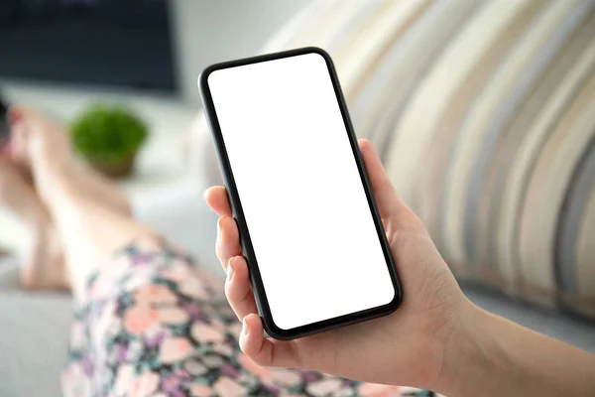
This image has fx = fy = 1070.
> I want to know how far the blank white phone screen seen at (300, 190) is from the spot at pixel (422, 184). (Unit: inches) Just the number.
8.0
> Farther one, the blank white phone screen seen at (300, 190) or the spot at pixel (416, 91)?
spot at pixel (416, 91)
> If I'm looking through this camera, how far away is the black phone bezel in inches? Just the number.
21.5
